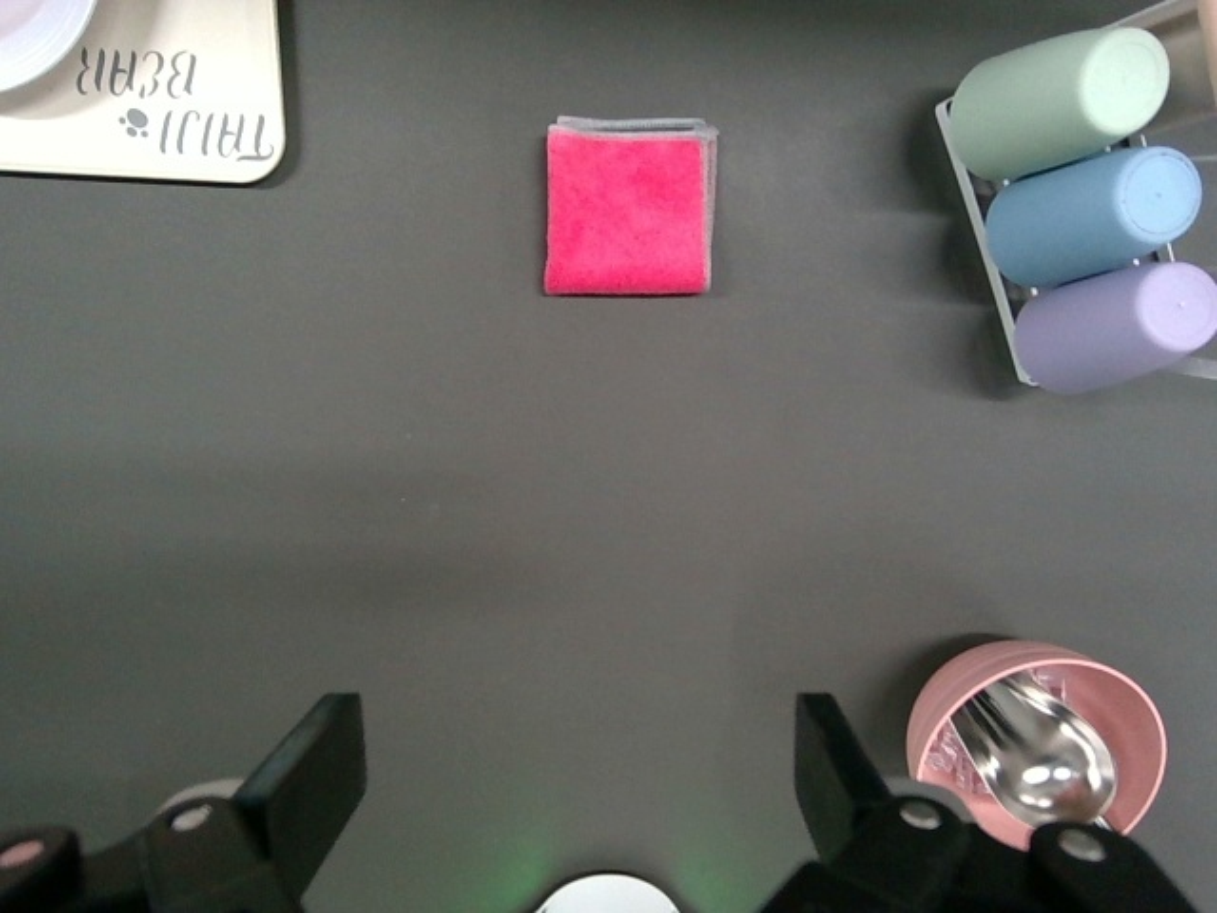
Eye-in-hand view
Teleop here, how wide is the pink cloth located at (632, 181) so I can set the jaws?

Somewhere near 116mm.

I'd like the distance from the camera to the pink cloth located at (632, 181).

The depth is 520mm.

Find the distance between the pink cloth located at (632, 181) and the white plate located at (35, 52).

Somewhere around 418mm.

